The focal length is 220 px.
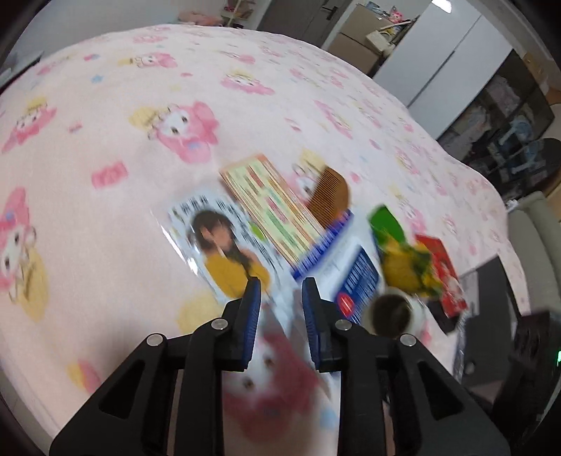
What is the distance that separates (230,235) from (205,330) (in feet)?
0.279

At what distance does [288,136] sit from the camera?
0.786 feet

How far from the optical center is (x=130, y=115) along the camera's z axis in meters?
0.154

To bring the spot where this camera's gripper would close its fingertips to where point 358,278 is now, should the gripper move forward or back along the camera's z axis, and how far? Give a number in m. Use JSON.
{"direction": "forward", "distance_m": 0.035}

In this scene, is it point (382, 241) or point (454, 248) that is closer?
point (382, 241)

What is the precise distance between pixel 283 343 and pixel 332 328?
61 mm

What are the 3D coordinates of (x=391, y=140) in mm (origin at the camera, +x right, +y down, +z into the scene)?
(290, -228, 469)

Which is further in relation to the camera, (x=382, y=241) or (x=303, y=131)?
(x=303, y=131)

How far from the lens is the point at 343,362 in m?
0.065

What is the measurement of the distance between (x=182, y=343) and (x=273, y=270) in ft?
0.310

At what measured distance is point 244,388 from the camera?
0.098m

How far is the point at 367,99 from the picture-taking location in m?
0.614

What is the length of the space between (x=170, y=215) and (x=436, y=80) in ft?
6.814

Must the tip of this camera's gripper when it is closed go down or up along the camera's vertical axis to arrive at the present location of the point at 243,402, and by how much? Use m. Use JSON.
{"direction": "down", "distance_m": 0.064}

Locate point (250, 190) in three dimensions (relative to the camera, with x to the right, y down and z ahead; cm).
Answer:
(-2.3, -3.2, 17.8)

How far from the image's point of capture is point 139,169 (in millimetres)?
135

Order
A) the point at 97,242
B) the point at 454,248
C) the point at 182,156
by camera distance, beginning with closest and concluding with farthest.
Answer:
the point at 97,242, the point at 182,156, the point at 454,248

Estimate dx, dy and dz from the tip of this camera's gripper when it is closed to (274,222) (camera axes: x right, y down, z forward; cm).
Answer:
(-0.3, -4.0, 4.5)

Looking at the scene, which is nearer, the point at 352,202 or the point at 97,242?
the point at 97,242

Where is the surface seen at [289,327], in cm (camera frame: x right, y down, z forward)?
(0.7, 6.6, 13.4)

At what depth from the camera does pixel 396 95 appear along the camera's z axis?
1.391 metres

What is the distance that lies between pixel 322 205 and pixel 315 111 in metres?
0.205

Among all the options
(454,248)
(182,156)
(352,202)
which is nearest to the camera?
(182,156)

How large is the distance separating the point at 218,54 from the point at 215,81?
0.155 m

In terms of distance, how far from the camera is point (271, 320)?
13.2 cm

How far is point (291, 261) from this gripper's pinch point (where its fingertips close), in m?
0.038

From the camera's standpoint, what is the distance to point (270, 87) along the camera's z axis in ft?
0.978
